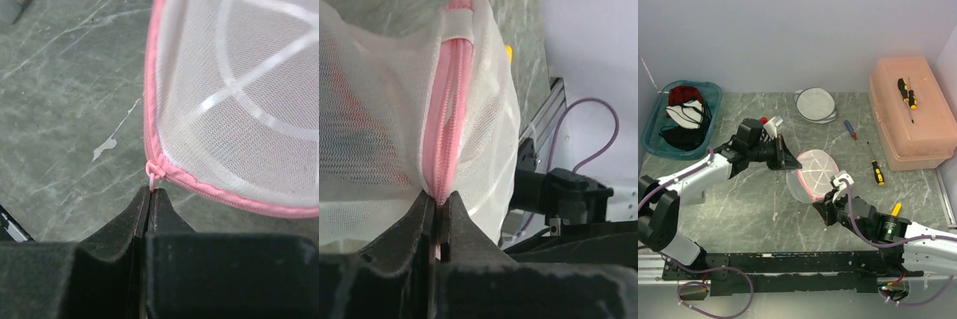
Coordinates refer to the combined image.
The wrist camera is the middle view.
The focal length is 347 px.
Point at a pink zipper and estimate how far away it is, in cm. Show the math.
Pixel: (448, 111)
Endpoints: (427, 118), (463, 124)
Size in the image = √((463 - 427)² + (124 - 118)²) = 36 px
Real size ≈ 1.4 cm
Distance from the camera = focal length × real size / size in the image = 347 × 1.4 / 36 = 13.5 cm
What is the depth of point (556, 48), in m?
0.675
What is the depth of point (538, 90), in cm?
62.8
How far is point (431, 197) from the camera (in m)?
0.128
